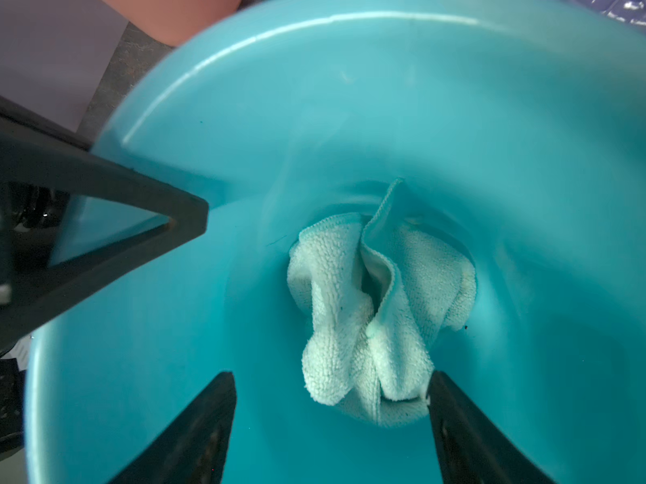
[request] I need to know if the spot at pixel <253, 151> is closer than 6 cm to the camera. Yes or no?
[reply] no
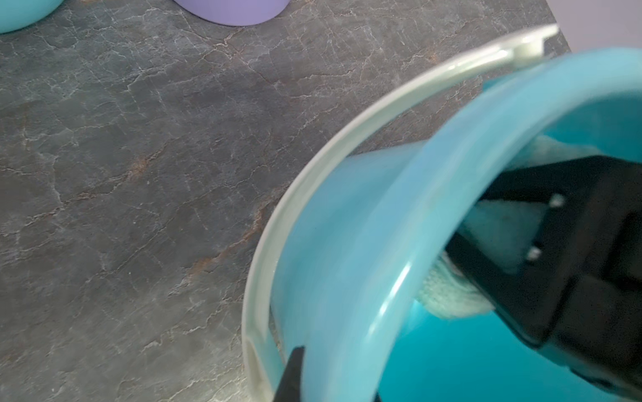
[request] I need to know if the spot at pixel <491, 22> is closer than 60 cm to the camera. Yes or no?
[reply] yes
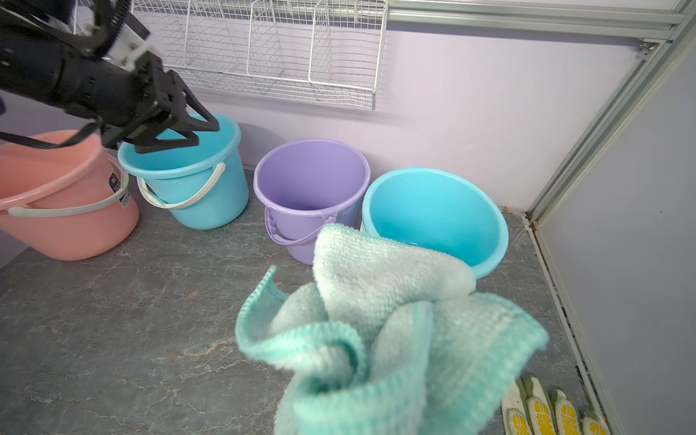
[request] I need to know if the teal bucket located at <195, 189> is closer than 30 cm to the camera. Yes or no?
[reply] no
